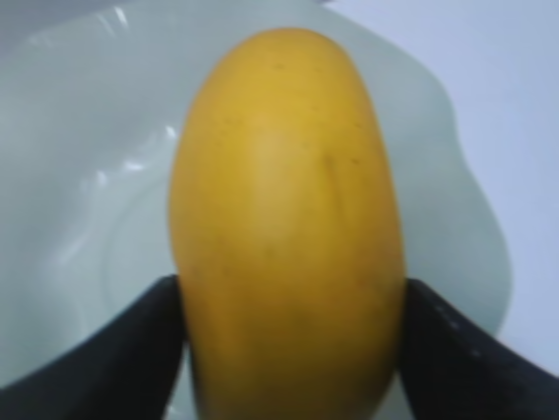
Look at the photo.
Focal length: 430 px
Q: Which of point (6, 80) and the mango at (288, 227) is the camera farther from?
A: Point (6, 80)
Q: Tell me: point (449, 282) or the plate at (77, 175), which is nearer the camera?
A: Point (449, 282)
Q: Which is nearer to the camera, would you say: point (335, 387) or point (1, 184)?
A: Point (335, 387)
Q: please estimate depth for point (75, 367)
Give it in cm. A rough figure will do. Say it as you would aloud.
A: Eight centimetres
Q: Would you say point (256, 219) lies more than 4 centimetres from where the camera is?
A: Yes
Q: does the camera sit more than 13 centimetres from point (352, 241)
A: No
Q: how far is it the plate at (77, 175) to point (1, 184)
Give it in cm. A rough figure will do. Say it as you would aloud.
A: Four centimetres
